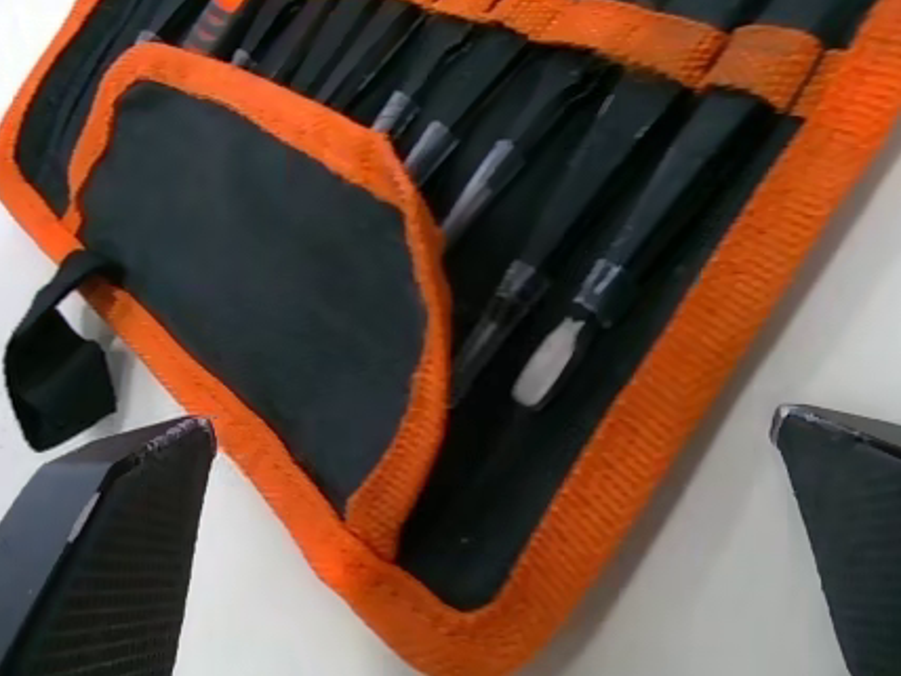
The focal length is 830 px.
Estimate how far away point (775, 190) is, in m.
0.10
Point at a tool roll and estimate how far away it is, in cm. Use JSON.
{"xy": [443, 175], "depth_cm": 13.8}
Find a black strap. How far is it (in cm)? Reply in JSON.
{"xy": [59, 384], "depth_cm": 17.2}
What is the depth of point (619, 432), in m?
0.11
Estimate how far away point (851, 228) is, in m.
0.10
